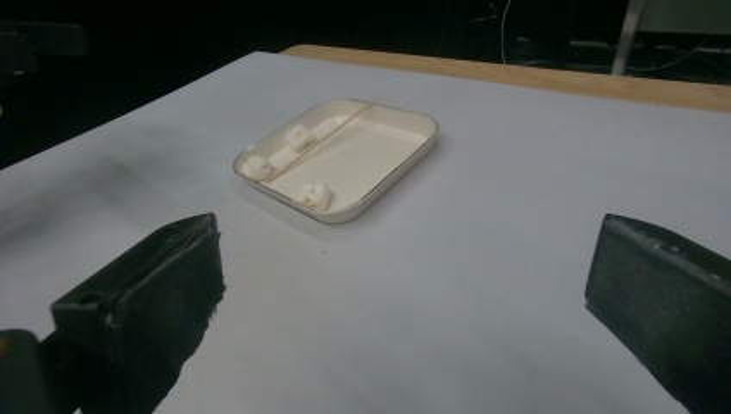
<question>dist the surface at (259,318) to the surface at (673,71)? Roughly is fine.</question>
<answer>186 cm</answer>
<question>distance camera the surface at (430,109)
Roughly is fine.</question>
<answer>39 cm</answer>
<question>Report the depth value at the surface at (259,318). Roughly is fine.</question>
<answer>23 cm</answer>
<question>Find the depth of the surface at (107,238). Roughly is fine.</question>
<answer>32 cm</answer>
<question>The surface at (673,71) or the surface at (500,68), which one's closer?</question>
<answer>The surface at (500,68)</answer>
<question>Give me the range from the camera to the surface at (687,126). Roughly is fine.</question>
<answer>30 cm</answer>
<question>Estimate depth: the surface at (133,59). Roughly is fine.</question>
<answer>88 cm</answer>
